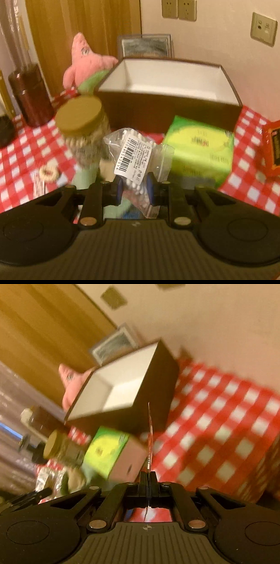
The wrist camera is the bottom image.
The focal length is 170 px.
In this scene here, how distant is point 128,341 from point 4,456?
75.89 inches

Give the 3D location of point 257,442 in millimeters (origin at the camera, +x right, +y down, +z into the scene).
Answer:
(203, 29, 240)

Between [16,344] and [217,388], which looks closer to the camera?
[217,388]

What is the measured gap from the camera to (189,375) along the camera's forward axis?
0.449m

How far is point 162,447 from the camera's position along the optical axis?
37.3 centimetres

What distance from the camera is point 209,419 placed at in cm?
33.3

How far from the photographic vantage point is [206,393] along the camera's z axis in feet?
1.233

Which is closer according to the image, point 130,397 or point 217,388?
point 217,388

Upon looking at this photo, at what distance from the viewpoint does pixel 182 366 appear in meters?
0.488

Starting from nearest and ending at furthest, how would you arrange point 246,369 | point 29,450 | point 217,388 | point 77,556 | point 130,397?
1. point 77,556
2. point 246,369
3. point 217,388
4. point 130,397
5. point 29,450

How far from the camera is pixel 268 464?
9.37 inches

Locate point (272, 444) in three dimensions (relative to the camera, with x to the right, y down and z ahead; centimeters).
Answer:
(22.3, 3.1, 22.0)

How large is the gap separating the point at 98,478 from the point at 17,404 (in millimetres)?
1539

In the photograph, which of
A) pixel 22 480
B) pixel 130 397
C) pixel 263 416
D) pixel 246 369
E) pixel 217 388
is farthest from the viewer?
pixel 22 480

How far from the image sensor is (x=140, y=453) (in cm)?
36.4

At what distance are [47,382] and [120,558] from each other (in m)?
0.876

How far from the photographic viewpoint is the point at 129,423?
39.7cm

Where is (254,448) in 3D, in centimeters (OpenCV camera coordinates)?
(19.4, 3.9, 24.0)

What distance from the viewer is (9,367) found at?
609 millimetres

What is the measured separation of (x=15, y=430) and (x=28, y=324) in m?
1.365

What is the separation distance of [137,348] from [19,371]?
23.51 inches

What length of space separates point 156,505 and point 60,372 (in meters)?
0.803

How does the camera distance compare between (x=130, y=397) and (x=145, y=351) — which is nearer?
(x=145, y=351)
